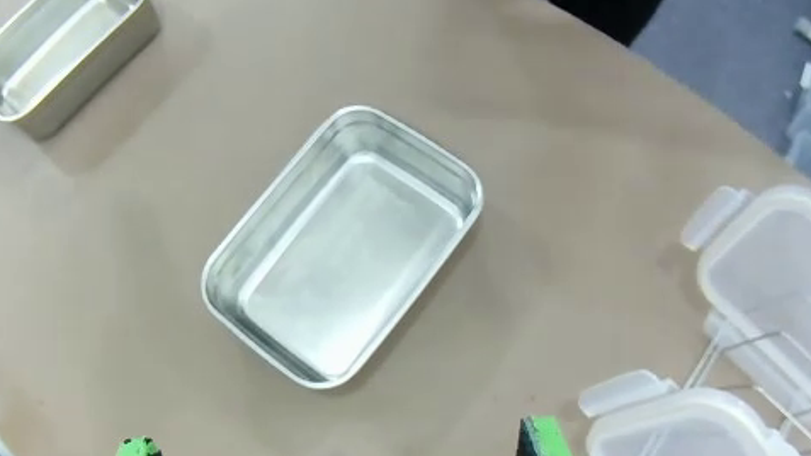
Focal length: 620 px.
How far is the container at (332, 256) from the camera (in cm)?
44.5
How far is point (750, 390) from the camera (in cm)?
38.5
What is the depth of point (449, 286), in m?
0.444
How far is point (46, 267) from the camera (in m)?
0.499
